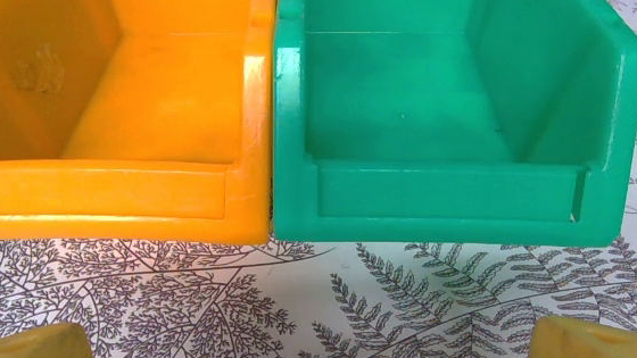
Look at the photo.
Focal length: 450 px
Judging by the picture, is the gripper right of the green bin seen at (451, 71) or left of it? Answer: left
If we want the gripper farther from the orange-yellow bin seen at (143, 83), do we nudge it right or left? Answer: right
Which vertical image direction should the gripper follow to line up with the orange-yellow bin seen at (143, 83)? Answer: up
